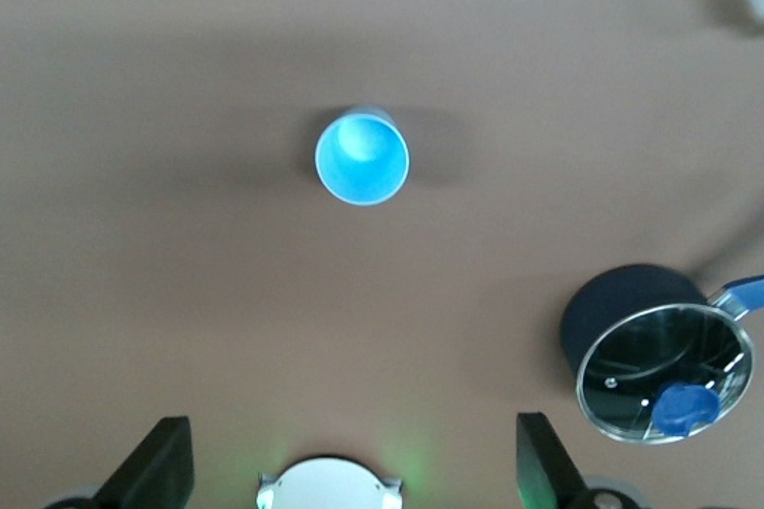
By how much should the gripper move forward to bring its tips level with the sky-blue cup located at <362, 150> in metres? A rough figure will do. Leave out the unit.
0.38
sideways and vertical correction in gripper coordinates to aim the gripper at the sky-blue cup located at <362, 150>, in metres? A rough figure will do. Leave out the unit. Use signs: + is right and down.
(-0.01, -0.08)
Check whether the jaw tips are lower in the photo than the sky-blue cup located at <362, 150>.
yes
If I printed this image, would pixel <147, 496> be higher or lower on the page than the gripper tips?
lower
